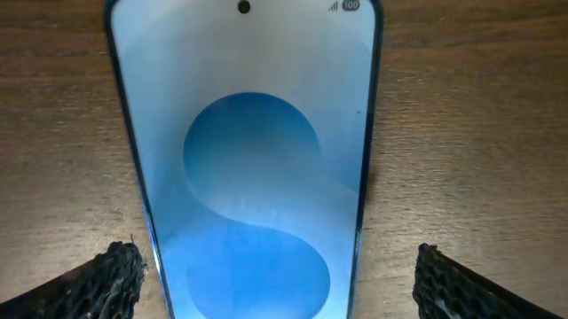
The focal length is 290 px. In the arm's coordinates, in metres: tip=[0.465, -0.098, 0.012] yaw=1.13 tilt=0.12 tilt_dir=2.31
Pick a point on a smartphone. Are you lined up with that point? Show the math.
Smartphone: pixel (247, 73)
Where the gripper would land: (280, 243)
Offset right in the image: about -0.010 m
Offset up in the image: about 0.059 m
Image right, in the arm's axes = (cos(yaw), sin(yaw)) = (cos(1.13), sin(1.13)) = (0.427, 0.904)
Image up, in the arm's axes = (-sin(yaw), cos(yaw)) = (-0.904, 0.427)
Move = offset right * image right + offset up * image up = -0.010 * (0.427, 0.904) + 0.059 * (-0.904, 0.427) = (-0.058, 0.016) m
New position = tip + move = (0.465, -0.098) + (-0.058, 0.016) = (0.407, -0.082) m
Distance to move = sqrt((-0.058)^2 + 0.016^2) = 0.060 m
Lined up (within 0.02 m)? 0.060 >= 0.02, so no
